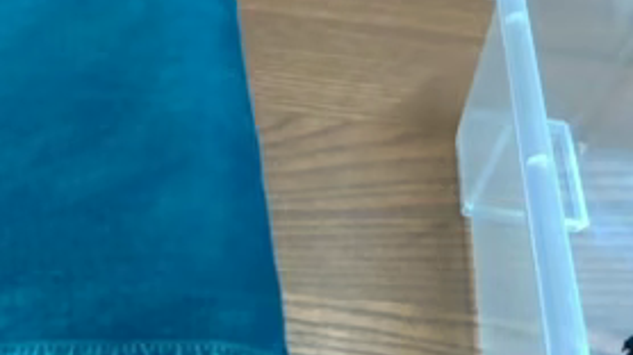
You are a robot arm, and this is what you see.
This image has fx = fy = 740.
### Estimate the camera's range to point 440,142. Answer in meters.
The camera is 0.460 m from point 440,142.

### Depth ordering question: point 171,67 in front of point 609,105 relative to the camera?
Yes.

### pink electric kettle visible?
No.

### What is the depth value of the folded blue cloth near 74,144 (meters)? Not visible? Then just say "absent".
The camera is 0.345 m from the folded blue cloth near 74,144.

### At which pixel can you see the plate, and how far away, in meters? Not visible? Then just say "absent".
absent

